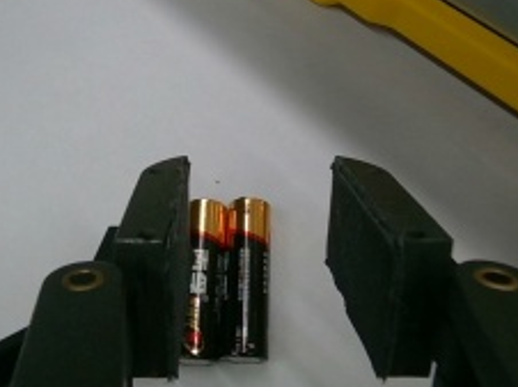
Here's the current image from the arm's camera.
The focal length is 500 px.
Please work out how wide the black battery at pixel (x=248, y=225) is. Report lengths in centimeters. Reply in plain English. The span of the black battery at pixel (x=248, y=225) from edge to edge is 1.3 cm.
How long do you think the black battery at pixel (x=248, y=225) is, in centimeters? Reply in plain English. The estimate for the length of the black battery at pixel (x=248, y=225) is 4.9 cm.
Depth estimate for the black battery at pixel (x=248, y=225), please. Report lengths in centimeters. Reply in plain English. The black battery at pixel (x=248, y=225) sits 15.7 cm from the camera.
